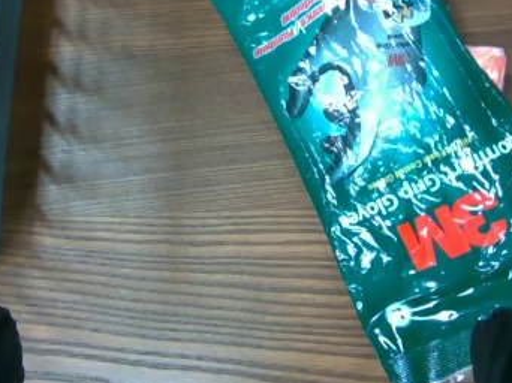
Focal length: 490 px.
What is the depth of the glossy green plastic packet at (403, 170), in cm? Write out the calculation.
Physical span ≈ 12.9 cm
Opposite edges: (321, 222), (510, 103)
Span in pixels = √((510 - 321)² + (222 - 103)²) = 223 px
Distance = focal length · physical span / span in pixels = 490 · 12.9 / 223 = 28.3 cm
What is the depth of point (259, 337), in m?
0.320
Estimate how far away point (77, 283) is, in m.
0.343
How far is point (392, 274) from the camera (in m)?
0.290
